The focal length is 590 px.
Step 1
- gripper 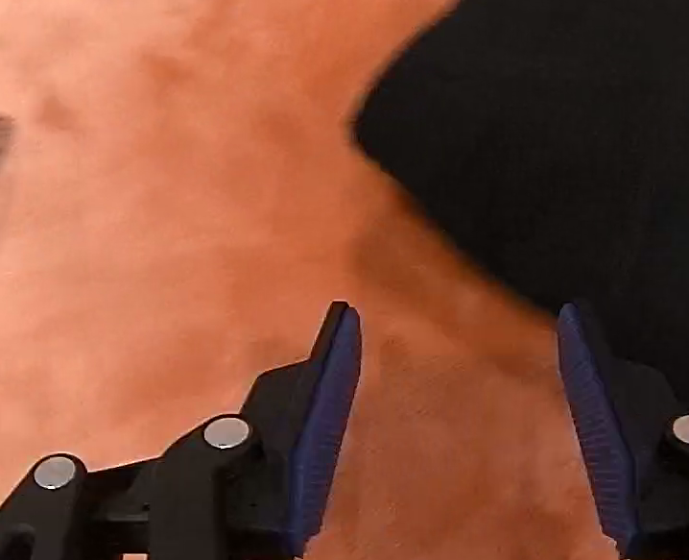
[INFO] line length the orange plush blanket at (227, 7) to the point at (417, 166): 8 centimeters
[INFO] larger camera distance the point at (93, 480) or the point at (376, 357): the point at (376, 357)
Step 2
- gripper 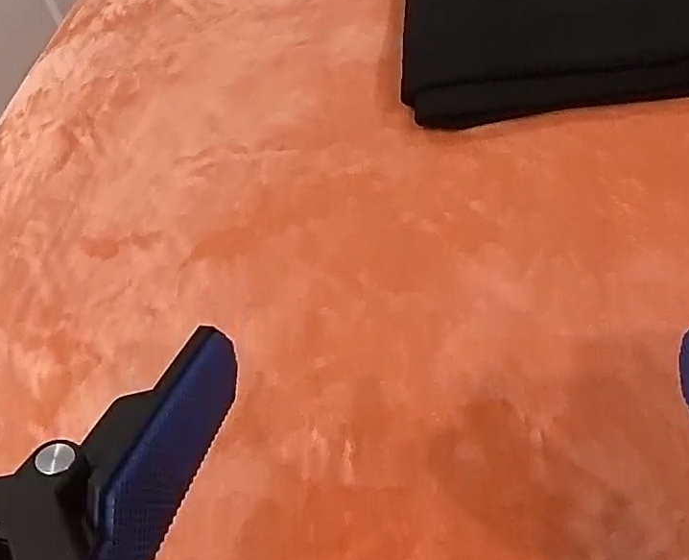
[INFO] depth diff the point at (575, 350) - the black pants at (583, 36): -10 centimeters
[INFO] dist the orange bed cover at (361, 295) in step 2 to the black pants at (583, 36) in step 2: 26 centimeters
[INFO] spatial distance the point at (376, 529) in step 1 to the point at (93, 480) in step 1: 9 centimeters
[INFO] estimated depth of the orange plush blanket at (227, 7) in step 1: 18 centimeters
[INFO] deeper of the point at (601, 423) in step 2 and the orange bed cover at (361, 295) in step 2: the orange bed cover at (361, 295) in step 2
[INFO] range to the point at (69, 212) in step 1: 17 centimeters
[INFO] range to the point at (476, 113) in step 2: 42 centimeters
